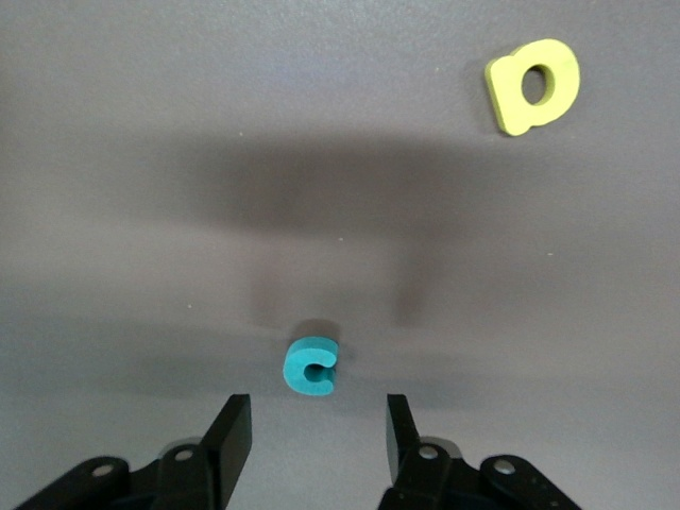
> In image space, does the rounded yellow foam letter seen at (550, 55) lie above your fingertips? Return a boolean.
true
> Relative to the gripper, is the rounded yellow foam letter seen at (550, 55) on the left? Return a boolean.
false
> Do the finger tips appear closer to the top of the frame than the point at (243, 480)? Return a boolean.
true
